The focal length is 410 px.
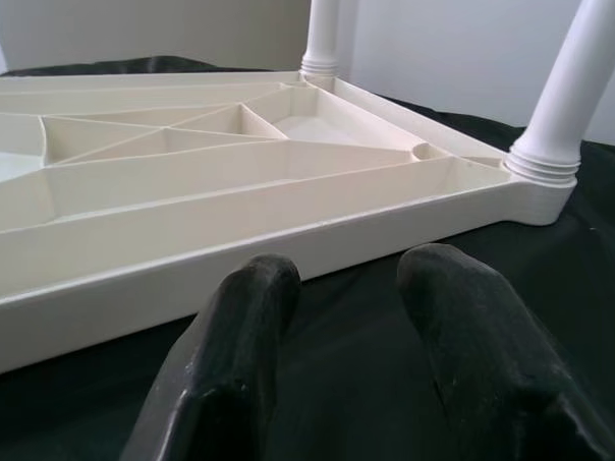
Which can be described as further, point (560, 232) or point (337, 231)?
point (560, 232)

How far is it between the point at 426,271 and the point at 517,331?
25 millimetres

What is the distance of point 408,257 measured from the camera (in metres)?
0.094

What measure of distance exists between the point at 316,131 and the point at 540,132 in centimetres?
19.4

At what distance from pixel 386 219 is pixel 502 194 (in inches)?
3.76

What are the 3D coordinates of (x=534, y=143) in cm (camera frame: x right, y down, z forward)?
(14.2, -5.4, 25.5)

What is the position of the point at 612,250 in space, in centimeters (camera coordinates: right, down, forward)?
(19.5, 1.3, 26.0)

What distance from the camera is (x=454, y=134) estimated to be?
0.310 metres

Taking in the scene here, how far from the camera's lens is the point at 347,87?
1.482 feet

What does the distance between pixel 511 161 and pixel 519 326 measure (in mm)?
233

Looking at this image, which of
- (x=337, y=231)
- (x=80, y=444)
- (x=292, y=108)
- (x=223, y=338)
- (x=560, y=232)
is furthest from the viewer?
(x=292, y=108)

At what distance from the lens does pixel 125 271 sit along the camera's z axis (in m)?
0.139

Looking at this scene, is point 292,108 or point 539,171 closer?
point 539,171

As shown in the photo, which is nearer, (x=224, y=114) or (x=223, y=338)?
(x=223, y=338)

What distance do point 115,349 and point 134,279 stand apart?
30 millimetres

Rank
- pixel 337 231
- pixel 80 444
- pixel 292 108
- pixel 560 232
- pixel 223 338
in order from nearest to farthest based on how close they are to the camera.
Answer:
pixel 223 338 → pixel 80 444 → pixel 337 231 → pixel 560 232 → pixel 292 108

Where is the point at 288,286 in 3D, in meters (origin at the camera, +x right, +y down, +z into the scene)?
(-0.004, 0.012, 0.091)

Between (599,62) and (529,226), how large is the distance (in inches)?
4.04

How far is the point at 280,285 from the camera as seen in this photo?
8.5cm

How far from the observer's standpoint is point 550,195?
25.8 cm

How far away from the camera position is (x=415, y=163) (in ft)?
0.912

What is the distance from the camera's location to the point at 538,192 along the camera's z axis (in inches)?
10.12

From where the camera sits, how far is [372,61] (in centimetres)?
58.7
